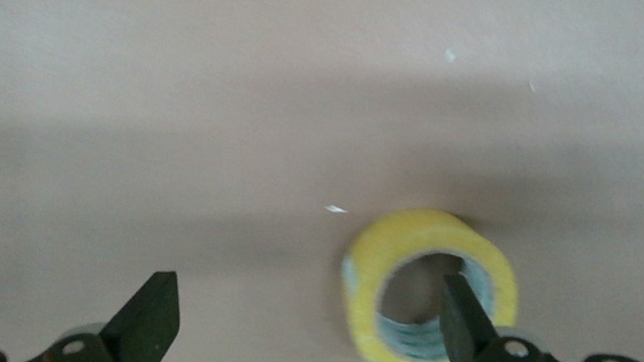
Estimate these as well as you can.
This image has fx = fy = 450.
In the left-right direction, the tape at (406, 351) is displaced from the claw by 6 cm to the right.
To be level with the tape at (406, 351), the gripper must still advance 12 cm.
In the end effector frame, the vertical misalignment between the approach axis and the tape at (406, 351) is 10 cm down.
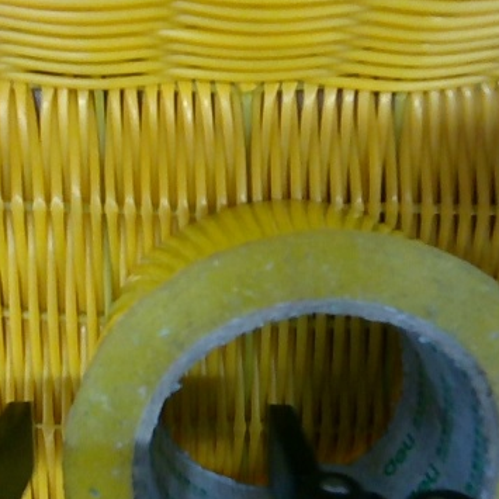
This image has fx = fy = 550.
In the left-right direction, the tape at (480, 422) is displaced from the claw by 8 cm to the right.
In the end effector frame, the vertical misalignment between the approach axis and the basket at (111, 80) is 11 cm up.
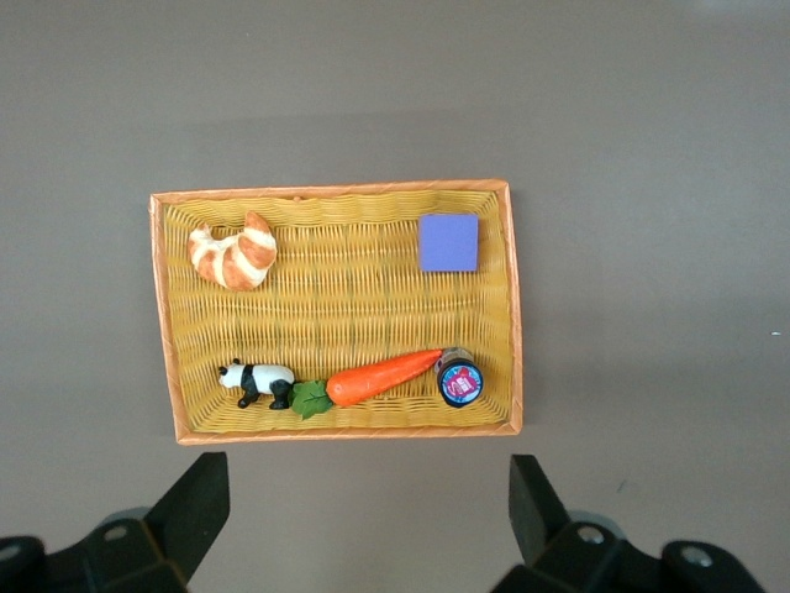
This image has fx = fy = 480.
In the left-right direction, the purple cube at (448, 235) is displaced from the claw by 6 cm to the right.
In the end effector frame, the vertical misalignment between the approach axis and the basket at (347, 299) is 3 cm up.
